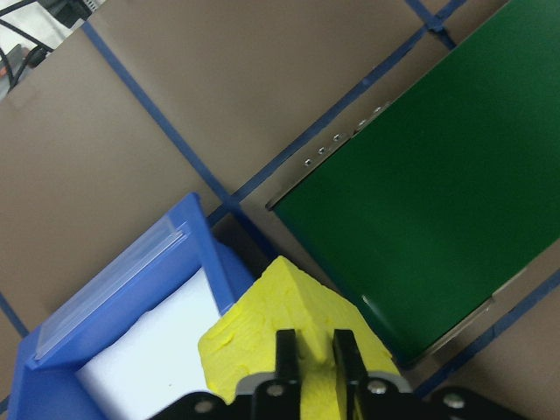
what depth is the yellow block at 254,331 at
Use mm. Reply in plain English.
The depth is 163 mm.

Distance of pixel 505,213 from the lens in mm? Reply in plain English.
Looks like 282 mm.

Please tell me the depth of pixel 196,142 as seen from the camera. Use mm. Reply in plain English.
Around 381 mm.

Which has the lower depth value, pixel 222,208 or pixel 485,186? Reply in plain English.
Pixel 485,186 is closest.

